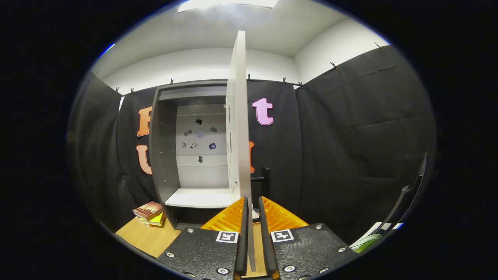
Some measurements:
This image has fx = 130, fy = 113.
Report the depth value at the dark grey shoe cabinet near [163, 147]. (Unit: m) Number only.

0.498

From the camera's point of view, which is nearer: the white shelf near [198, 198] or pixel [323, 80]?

white shelf near [198, 198]

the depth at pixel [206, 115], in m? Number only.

0.714

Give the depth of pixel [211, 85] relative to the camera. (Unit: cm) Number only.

46.2

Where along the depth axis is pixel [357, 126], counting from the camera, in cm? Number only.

56.9

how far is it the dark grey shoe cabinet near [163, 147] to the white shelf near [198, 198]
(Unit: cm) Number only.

31.9

